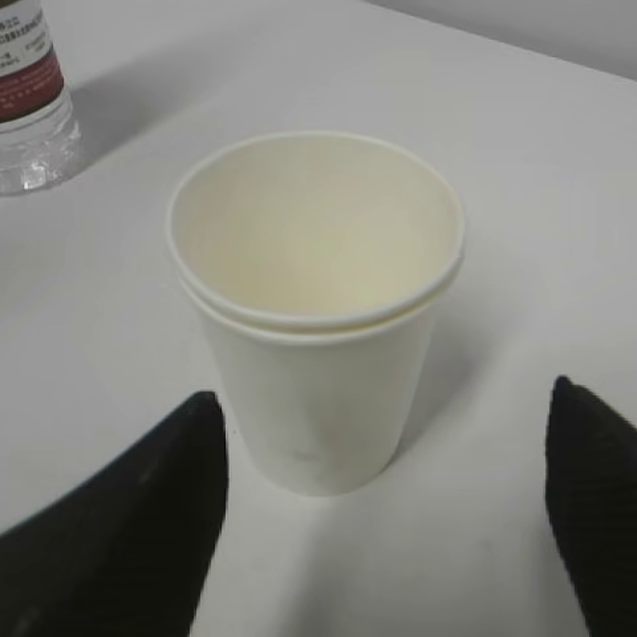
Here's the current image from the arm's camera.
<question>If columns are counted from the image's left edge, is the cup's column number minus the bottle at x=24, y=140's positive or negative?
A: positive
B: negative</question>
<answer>A</answer>
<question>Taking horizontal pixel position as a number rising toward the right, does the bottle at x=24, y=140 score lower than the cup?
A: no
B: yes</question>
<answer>B</answer>
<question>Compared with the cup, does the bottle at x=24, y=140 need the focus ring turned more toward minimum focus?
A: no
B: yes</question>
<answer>A</answer>
